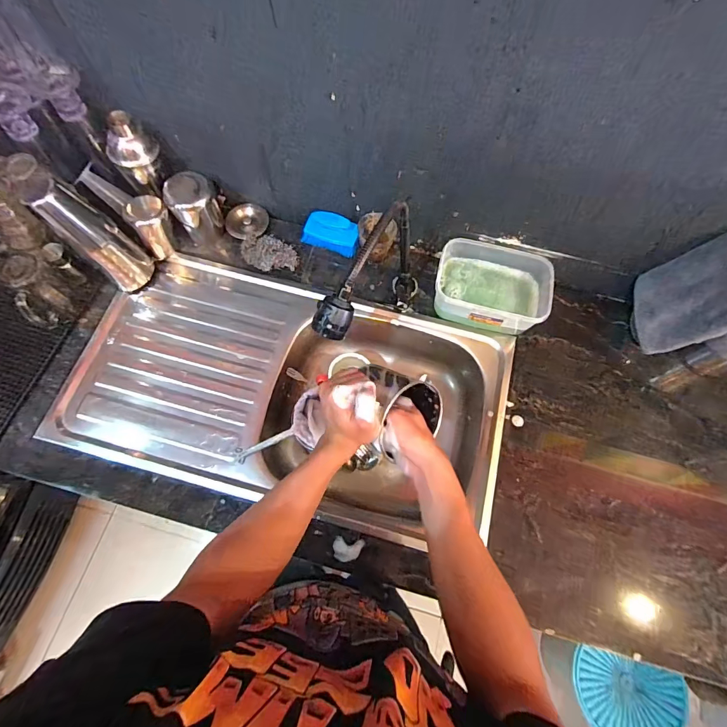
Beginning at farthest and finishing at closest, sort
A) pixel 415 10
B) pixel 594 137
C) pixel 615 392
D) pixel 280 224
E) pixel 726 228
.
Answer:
pixel 280 224
pixel 615 392
pixel 726 228
pixel 594 137
pixel 415 10

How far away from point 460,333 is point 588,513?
1.207 feet

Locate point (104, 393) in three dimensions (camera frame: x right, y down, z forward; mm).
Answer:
(-452, 53, 684)

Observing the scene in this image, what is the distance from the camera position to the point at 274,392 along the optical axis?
0.704 metres

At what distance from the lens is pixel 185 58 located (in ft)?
1.910

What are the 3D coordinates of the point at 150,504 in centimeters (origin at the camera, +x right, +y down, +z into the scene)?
(-33.1, 21.9, 61.1)

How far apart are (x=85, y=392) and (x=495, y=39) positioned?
79.2 centimetres

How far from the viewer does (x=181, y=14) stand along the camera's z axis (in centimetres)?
53.5

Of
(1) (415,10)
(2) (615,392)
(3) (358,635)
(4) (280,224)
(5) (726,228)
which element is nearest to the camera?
(3) (358,635)

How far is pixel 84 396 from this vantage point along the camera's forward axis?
675mm

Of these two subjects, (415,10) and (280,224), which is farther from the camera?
(280,224)

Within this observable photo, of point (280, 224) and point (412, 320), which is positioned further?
point (280, 224)

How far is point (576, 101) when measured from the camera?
48.2 cm

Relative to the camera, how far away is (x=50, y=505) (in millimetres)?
1220

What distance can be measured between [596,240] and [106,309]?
0.899 meters

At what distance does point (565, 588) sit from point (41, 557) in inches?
58.76

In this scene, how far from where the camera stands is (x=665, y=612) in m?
0.575

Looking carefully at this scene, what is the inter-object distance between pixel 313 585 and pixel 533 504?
0.366 m

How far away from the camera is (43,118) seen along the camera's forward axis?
0.653 m

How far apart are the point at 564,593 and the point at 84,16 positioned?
1.102 m

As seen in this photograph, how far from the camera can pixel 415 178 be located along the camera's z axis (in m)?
0.655

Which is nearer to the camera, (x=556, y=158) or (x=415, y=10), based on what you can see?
(x=415, y=10)

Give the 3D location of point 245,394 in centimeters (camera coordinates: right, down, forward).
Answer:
(-20.6, 5.4, 68.5)
